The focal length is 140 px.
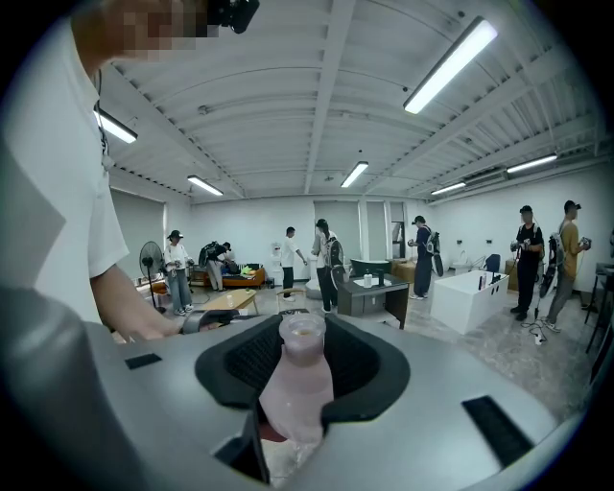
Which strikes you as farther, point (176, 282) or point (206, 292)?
point (206, 292)

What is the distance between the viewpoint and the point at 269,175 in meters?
3.38

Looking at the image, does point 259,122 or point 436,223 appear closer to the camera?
point 259,122

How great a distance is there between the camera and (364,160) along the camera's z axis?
2.72m

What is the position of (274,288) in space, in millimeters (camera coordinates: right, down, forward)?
(-838, 1300, 4007)

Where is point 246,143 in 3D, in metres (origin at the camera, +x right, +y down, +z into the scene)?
(-0.953, -1.641, 2.014)

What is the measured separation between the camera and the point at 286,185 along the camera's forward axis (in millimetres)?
4101

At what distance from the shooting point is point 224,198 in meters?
4.27

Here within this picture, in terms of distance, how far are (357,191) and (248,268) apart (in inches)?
165.31

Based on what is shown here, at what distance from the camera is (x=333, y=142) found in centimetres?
215.4

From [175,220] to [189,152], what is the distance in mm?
2893

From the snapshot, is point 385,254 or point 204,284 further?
point 385,254

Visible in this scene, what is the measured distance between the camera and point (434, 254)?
2316 mm

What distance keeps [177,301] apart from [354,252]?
192.24 inches

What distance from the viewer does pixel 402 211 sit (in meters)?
4.86

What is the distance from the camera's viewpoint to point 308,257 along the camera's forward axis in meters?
4.37

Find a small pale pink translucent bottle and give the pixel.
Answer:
(294, 389)

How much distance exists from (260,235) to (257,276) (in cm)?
128.1
